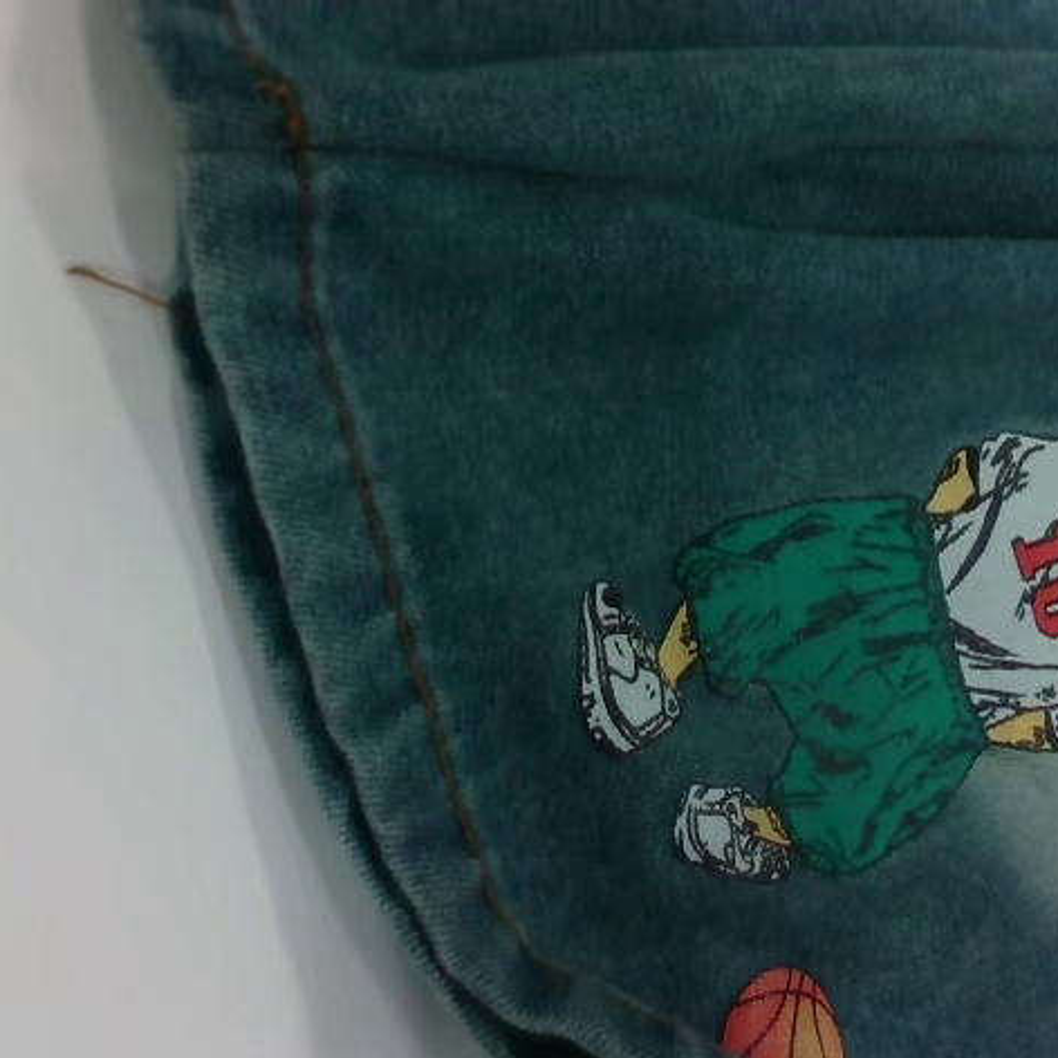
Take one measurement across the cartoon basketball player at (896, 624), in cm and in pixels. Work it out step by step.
Physical size ≈ 5.4 cm
Edge pixels: (838, 499), (965, 772)
Size in pixels = √((965 − 838)² + (772 − 499)²) = 301 px
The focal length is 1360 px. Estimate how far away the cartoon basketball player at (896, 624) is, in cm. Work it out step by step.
Distance from the camera = focal length × physical size / size in pixels = 1360 × 5.4 / 301 = 24.4 cm
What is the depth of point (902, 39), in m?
0.246
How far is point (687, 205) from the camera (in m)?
0.218
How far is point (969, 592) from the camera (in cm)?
24.9
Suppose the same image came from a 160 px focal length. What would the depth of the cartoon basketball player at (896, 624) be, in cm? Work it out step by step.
Distance from the camera = focal length × physical size / size in pixels = 160 × 5.4 / 301 = 2.9 cm
